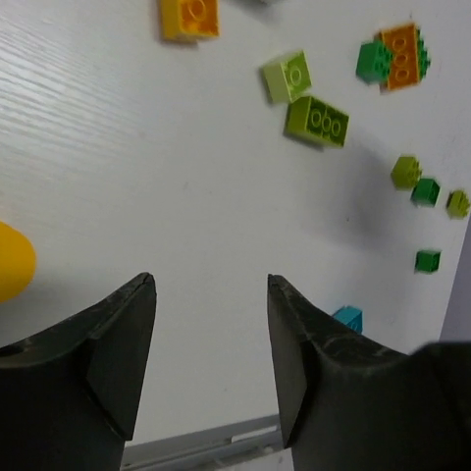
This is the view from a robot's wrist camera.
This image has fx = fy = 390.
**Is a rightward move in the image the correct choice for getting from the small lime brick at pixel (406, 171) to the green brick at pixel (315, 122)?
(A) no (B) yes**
A

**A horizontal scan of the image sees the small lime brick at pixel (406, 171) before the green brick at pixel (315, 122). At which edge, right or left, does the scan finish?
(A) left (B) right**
A

